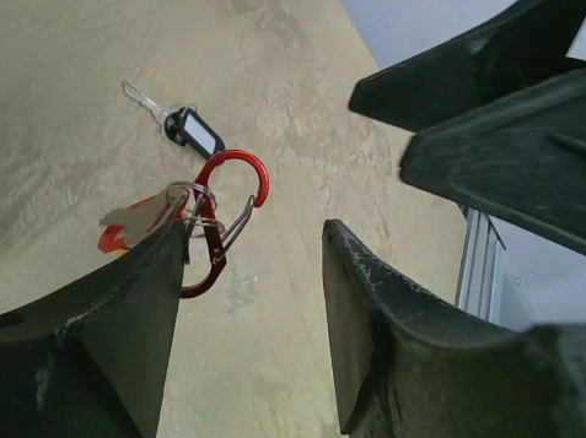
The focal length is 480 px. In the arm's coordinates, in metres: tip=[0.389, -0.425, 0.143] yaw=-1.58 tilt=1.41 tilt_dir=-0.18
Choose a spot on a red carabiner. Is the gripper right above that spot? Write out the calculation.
Red carabiner: pixel (213, 232)
Spot straight below the gripper: (253, 230)
Error right in the picture ≈ -0.010 m
Error up in the picture ≈ -0.001 m
Picture right, in the arm's axes = (cos(yaw), sin(yaw)) = (cos(-1.58), sin(-1.58)) = (-0.009, -1.000)
Picture up, in the arm's axes = (-sin(yaw), cos(yaw)) = (1.000, -0.009)
Move = error right × picture right + error up × picture up = -0.010 × (-0.009, -1.000) + (-0.001) × (1.000, -0.009) = (-0.001, 0.010) m
New position = tip + move = (0.389, -0.425) + (-0.001, 0.010) = (0.388, -0.415) m
Distance to move = √((-0.001)² + 0.010²) = 0.010 m
Lined up (within 0.02 m)? 0.010 < 0.02, so yes
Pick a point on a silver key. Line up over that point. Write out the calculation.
Silver key: pixel (160, 114)
Spot straight below the gripper: (253, 230)
Error right in the picture ≈ 0.031 m (as if seen from straight overhead; perspective puts the point's pixel left of the landing spot)
Error up in the picture ≈ 0.113 m
Picture right, in the arm's axes = (cos(yaw), sin(yaw)) = (cos(-1.58), sin(-1.58)) = (-0.009, -1.000)
Picture up, in the arm's axes = (-sin(yaw), cos(yaw)) = (1.000, -0.009)
Move = error right × picture right + error up × picture up = 0.031 × (-0.009, -1.000) + 0.113 × (1.000, -0.009) = (0.113, -0.032) m
New position = tip + move = (0.389, -0.425) + (0.113, -0.032) = (0.502, -0.457) m
Distance to move = √(0.113² + (-0.032)²) = 0.117 m
Lined up before moving (within 0.02 m)? 0.117 ≥ 0.02, so no
